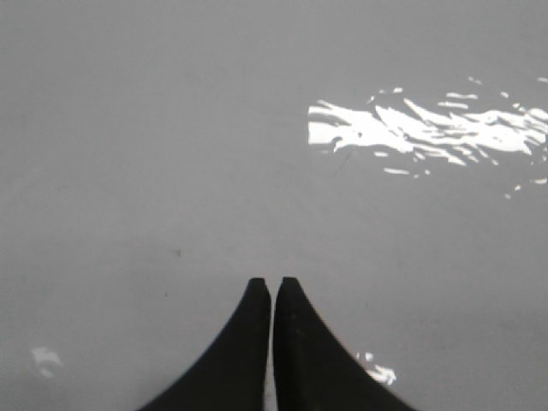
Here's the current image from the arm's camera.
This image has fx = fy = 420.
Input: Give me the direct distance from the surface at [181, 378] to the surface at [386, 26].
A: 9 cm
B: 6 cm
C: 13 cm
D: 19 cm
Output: D
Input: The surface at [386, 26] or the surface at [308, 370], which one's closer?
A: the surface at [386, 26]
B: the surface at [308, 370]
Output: B
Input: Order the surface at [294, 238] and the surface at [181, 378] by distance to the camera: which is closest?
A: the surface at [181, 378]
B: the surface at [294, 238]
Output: A
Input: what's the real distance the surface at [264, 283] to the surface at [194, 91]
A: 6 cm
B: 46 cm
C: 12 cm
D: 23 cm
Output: C
